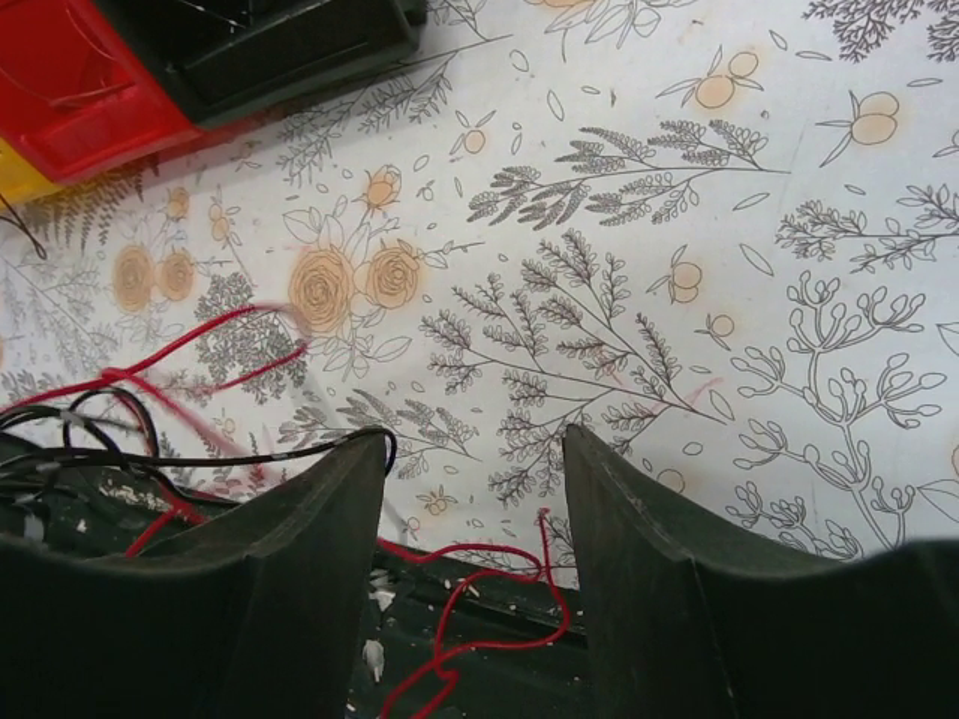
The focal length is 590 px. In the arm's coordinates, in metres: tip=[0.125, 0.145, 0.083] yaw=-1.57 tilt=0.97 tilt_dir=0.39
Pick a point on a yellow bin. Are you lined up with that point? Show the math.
Yellow bin: pixel (21, 180)
Spot straight below the gripper: (575, 418)
Gap right in the picture ≈ -0.309 m
Gap up in the picture ≈ 0.121 m
Picture right, in the arm's axes = (cos(yaw), sin(yaw)) = (cos(-1.57), sin(-1.57)) = (0.001, -1.000)
Picture up, in the arm's axes = (-sin(yaw), cos(yaw)) = (1.000, 0.001)
Move = gap right · picture right + gap up · picture up = -0.309 · (0.001, -1.000) + 0.121 · (1.000, 0.001) = (0.121, 0.309) m
Target = tip + move = (0.125, 0.145) + (0.121, 0.309) = (0.246, 0.454) m
Distance to move = √(0.121² + 0.309²) = 0.332 m
Lined up (within 0.02 m)? 0.332 ≥ 0.02, so no
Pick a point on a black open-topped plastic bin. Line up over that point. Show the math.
Black open-topped plastic bin: pixel (228, 59)
Spot straight below the gripper: (575, 418)
Gap right in the picture ≈ -0.132 m
Gap up in the picture ≈ 0.143 m
Picture right, in the arm's axes = (cos(yaw), sin(yaw)) = (cos(-1.57), sin(-1.57)) = (0.001, -1.000)
Picture up, in the arm's axes = (-sin(yaw), cos(yaw)) = (1.000, 0.001)
Move = gap right · picture right + gap up · picture up = -0.132 · (0.001, -1.000) + 0.143 · (1.000, 0.001) = (0.143, 0.132) m
Target = tip + move = (0.125, 0.145) + (0.143, 0.132) = (0.268, 0.277) m
Distance to move = √(0.143² + 0.132²) = 0.195 m
Lined up before moving (within 0.02 m)? 0.195 ≥ 0.02, so no
